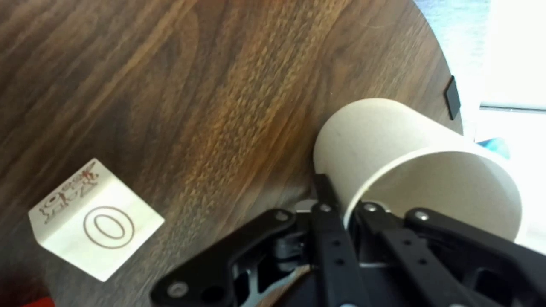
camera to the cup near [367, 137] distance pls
16.3 centimetres.
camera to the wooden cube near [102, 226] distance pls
11.5 centimetres.
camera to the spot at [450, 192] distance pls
19.0 centimetres.
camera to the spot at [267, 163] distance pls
20.3 centimetres.
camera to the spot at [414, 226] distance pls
11.9 centimetres.
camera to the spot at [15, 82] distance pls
11.3 centimetres.
